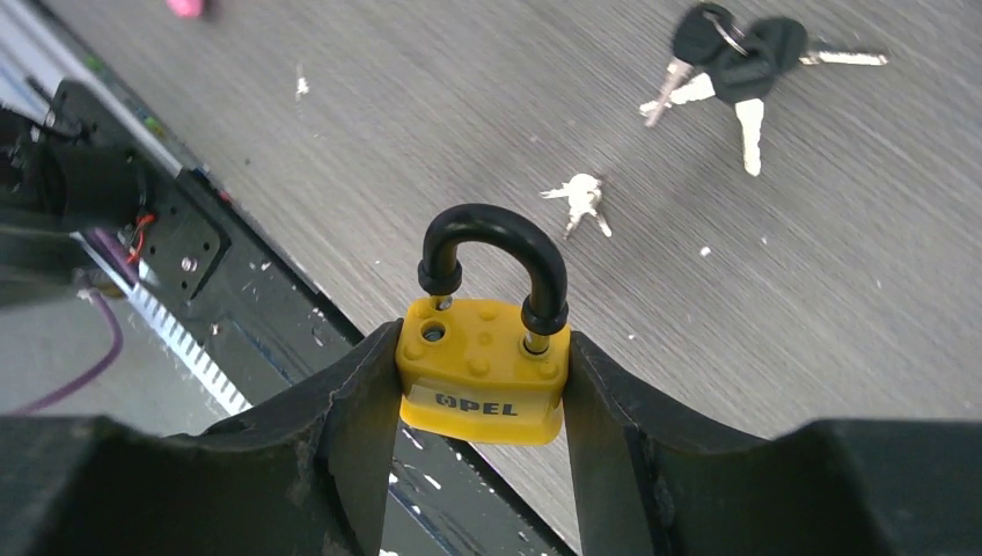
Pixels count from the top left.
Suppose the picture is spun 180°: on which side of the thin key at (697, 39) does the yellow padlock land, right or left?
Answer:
Right.
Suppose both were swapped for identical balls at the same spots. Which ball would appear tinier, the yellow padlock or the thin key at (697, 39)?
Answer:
The thin key.
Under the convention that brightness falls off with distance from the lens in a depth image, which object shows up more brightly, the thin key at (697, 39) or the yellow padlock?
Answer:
The yellow padlock.
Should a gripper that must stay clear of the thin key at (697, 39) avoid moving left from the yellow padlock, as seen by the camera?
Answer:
No.
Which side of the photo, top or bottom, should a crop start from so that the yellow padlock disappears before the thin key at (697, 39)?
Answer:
Bottom.
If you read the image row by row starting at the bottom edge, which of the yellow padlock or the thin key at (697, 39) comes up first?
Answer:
The yellow padlock.
